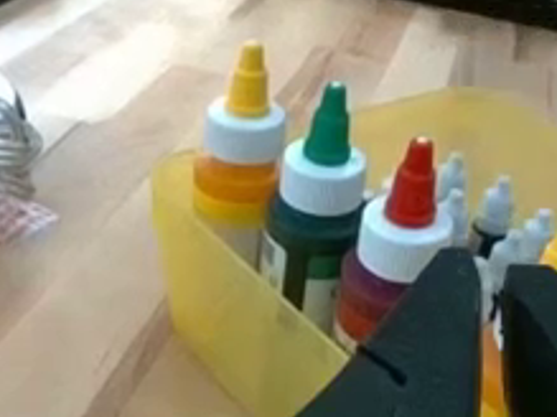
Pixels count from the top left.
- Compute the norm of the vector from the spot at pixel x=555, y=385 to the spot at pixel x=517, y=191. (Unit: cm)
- 36.8 cm
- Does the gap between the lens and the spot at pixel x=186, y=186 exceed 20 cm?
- yes
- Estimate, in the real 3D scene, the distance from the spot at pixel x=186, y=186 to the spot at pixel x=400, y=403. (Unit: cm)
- 28.2 cm
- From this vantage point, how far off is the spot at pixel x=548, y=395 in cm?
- 7.7 cm
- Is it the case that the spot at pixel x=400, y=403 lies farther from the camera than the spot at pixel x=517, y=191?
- no
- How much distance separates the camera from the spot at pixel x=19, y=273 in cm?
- 42.2 cm
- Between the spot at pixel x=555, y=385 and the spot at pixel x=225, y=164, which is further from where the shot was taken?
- the spot at pixel x=225, y=164
